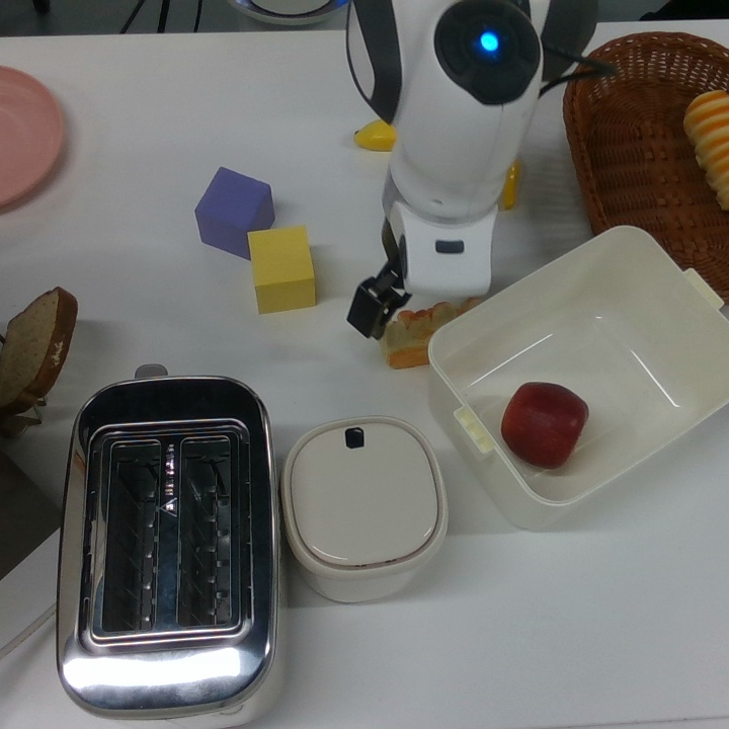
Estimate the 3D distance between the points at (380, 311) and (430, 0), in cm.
26.5
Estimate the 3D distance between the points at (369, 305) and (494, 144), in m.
0.22
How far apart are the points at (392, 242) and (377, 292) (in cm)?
4.6
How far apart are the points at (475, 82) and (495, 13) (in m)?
0.05
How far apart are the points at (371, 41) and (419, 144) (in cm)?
8.1
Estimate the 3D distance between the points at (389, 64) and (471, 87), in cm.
8.2
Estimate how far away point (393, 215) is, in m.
0.68
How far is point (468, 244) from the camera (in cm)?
66.9
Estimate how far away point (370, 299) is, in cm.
76.1
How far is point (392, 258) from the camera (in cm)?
75.3
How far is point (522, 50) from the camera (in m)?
0.56
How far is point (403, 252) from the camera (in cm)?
67.9
